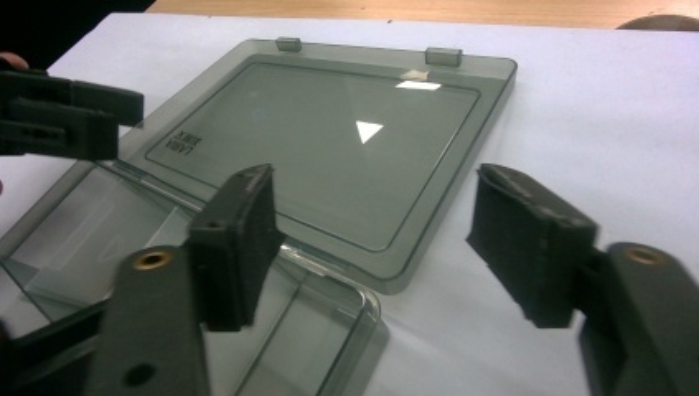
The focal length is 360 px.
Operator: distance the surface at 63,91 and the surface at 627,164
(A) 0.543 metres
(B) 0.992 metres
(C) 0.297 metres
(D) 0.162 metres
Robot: (C)
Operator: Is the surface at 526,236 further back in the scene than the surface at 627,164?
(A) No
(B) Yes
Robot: (A)
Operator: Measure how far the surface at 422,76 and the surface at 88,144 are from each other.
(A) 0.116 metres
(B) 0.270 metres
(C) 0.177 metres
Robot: (C)
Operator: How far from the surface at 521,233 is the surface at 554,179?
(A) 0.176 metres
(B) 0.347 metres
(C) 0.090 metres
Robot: (C)
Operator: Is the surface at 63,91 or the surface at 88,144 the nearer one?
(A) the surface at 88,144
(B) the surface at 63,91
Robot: (A)
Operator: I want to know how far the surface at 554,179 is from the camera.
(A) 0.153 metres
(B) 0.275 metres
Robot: (A)
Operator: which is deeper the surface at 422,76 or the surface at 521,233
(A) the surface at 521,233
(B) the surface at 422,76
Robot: (B)
